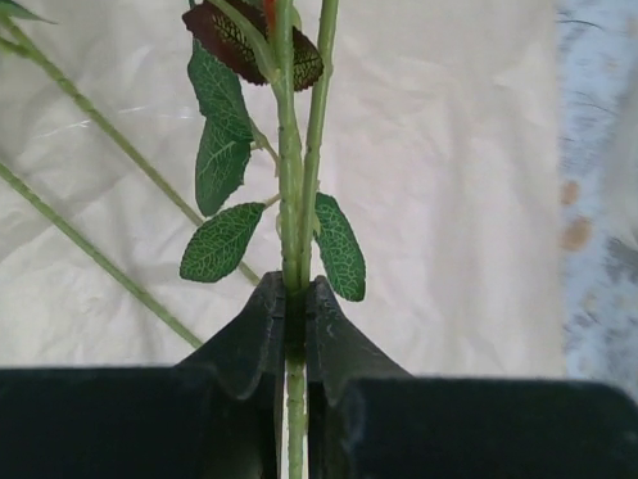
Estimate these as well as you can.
is the point at [607, 157] nearer to camera compared to the point at [349, 211]
(yes/no) No
is the point at [529, 171] nearer to camera compared to the point at [131, 1]
(yes/no) No
is the point at [610, 256] nearer to camera compared to the point at [446, 275]
(yes/no) No
Between the point at [610, 256] and the point at [349, 211], how far is it? Measure in cm. Round it. Leave out the unit. 28
How far from the camera would you say the point at [68, 158] is? Measure in cm. Round it. Leave out the unit. 25
